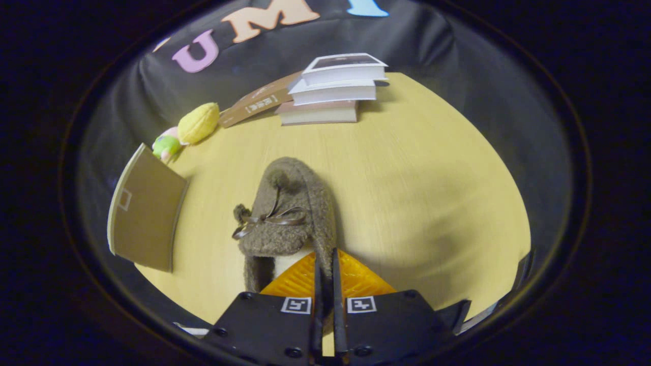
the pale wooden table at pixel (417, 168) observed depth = 23.0cm
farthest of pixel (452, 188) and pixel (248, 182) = pixel (248, 182)
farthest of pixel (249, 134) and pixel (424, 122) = pixel (249, 134)
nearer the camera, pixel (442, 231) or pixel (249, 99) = pixel (442, 231)
